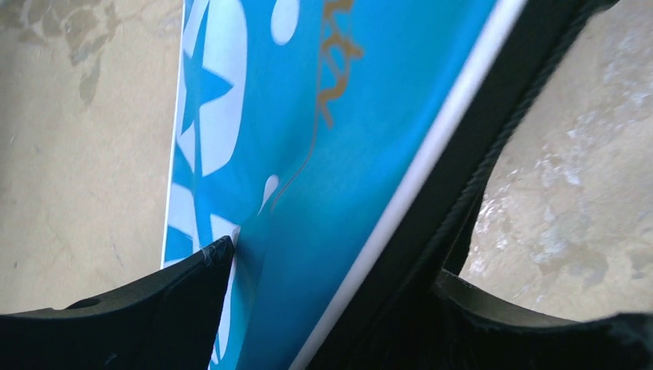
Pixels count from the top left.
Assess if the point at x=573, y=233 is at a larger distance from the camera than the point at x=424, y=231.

yes

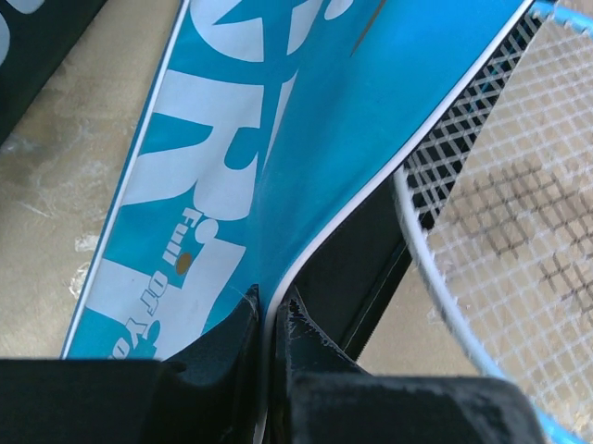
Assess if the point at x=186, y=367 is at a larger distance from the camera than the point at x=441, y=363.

no

